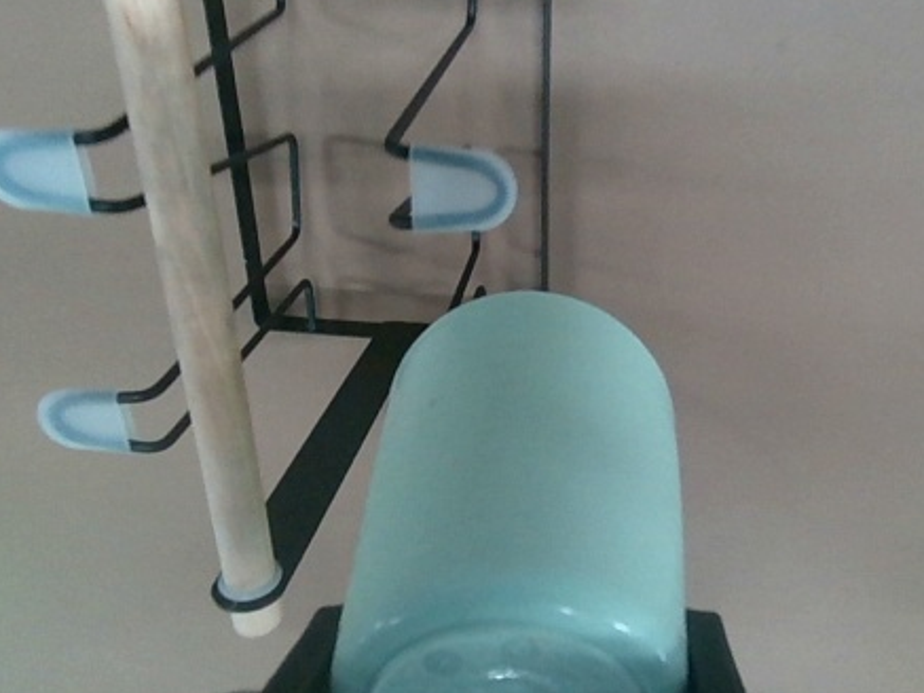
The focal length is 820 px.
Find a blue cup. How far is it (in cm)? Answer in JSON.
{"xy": [510, 660], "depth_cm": 12.1}
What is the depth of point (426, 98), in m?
0.314
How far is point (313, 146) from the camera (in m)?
0.341
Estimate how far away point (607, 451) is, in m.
0.149
